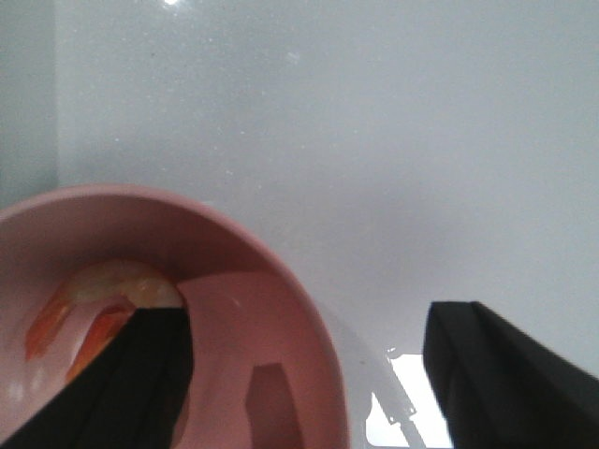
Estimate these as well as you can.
Query: what's the real distance the surface at (168, 107) to the surface at (347, 365)
Round it.
Result: Best guess: 5 inches.
Query: What's the straight distance from the surface at (444, 253) over to the surface at (393, 206)? Round it.
Result: Looks like 1 inch.
Query: Which is at a greater distance from the camera, the surface at (549, 369) or the surface at (168, 107)?
Result: The surface at (168, 107) is further.
Query: Give me the depth of the surface at (257, 283). Round it.
Result: Looks like 7 inches.
Query: How far from the surface at (365, 265) is the surface at (257, 283)? Round it.
Result: Somewhere around 2 inches.
Query: More than 20 inches between the camera and the surface at (365, 265)?
Result: No
